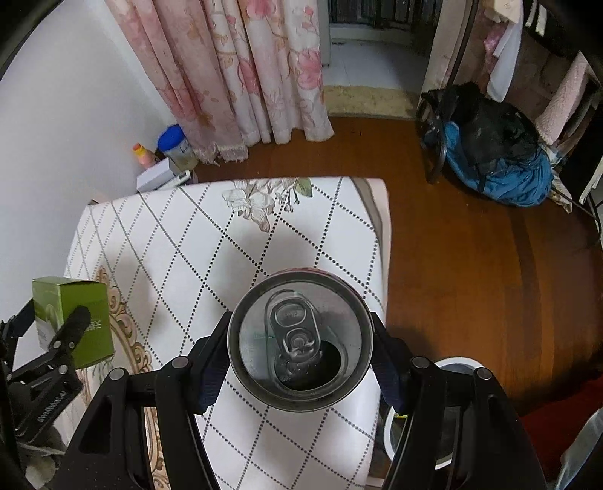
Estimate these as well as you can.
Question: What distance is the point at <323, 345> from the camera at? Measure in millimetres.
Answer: 86

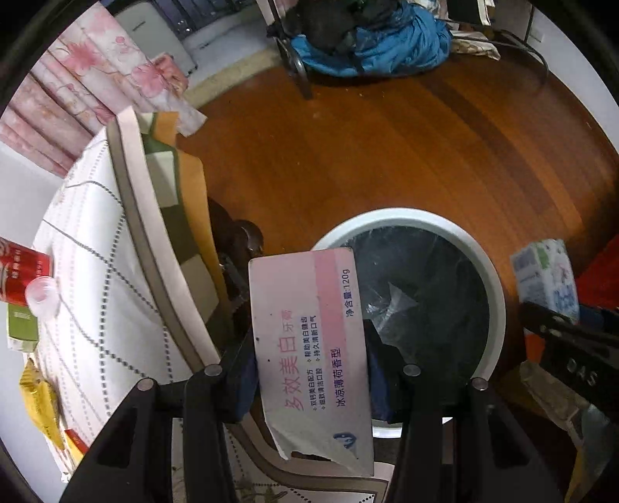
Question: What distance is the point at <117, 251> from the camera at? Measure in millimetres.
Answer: 137

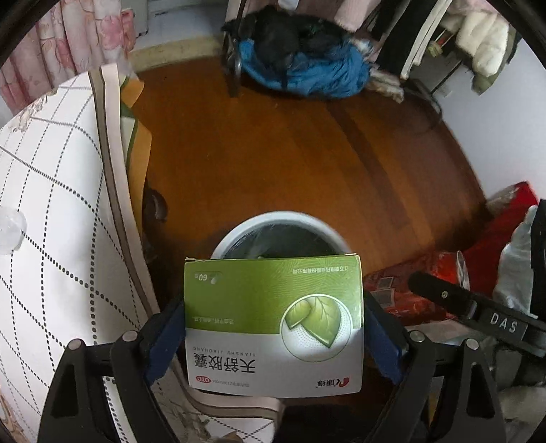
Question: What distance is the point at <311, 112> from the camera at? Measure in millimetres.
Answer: 813

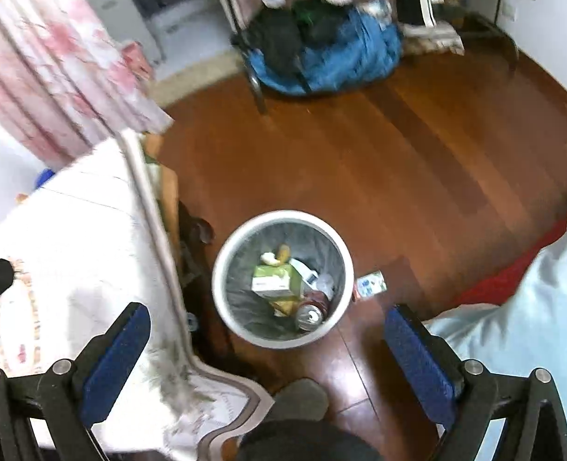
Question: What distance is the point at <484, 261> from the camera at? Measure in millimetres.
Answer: 664

